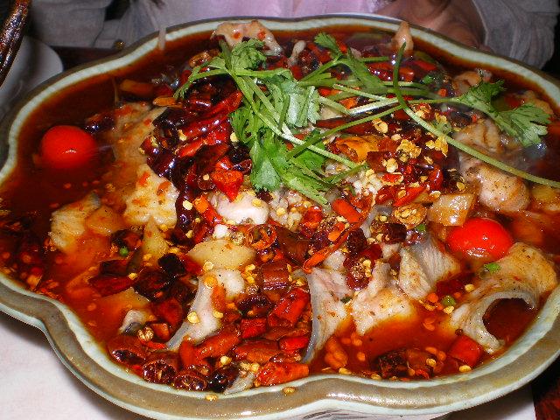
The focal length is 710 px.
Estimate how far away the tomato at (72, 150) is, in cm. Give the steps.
Opposite edges: (40, 146), (97, 146)
Actual size: about 3.0 cm
Apparent size = 97 - 40 = 57 px
Distance from the camera = focal length * actual size / apparent size = 710 * 3.0 / 57 = 37.4 cm
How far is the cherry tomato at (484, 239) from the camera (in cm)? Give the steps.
Opposite edges: (448, 233), (513, 244)
Actual size: about 2.9 cm
Apparent size = sqrt((513 - 448)^2 + (244 - 233)^2) = 66 px
Distance from the camera = focal length * actual size / apparent size = 710 * 2.9 / 66 = 31.2 cm
